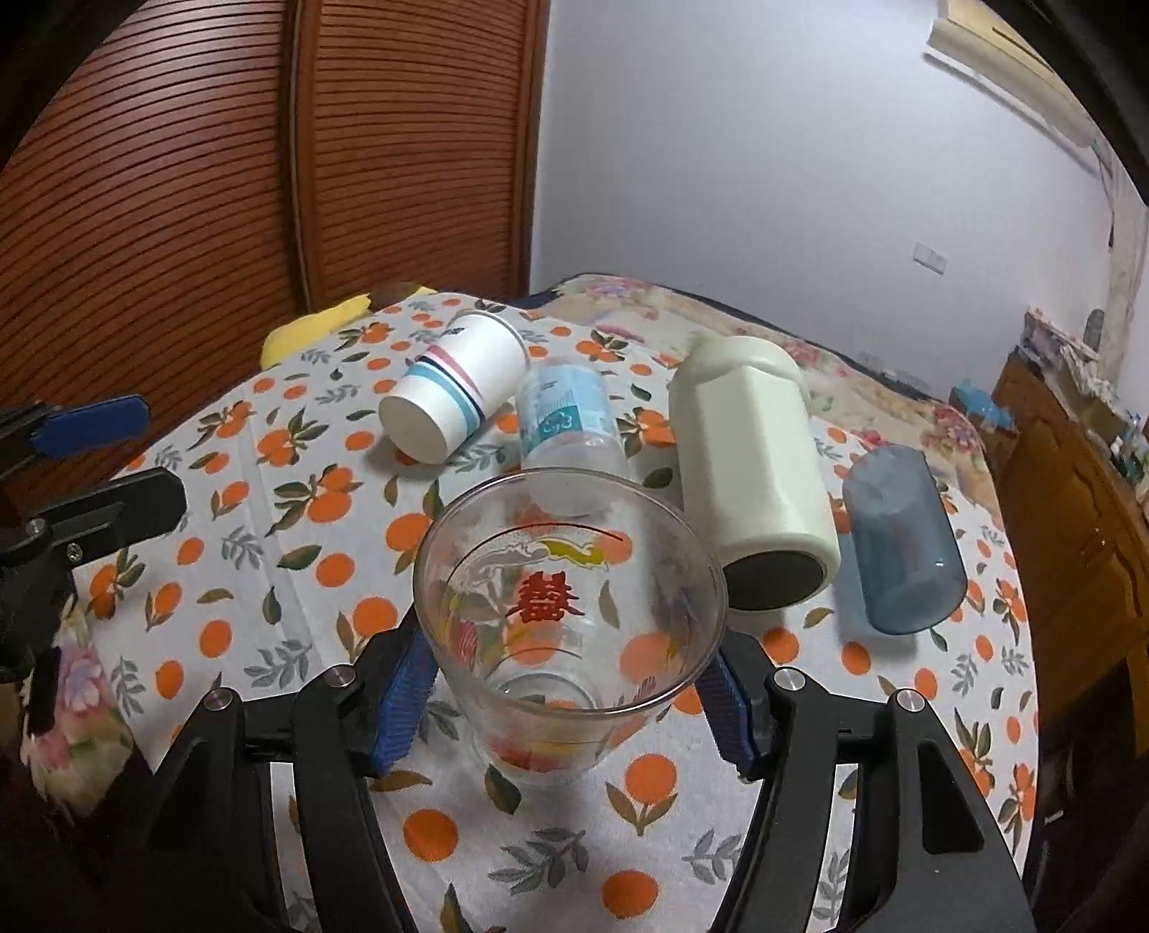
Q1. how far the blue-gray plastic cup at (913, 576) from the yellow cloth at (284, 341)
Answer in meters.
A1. 0.686 m

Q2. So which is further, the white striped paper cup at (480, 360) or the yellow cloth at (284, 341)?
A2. The yellow cloth

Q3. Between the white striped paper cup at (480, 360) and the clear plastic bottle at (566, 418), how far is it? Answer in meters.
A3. 0.073 m

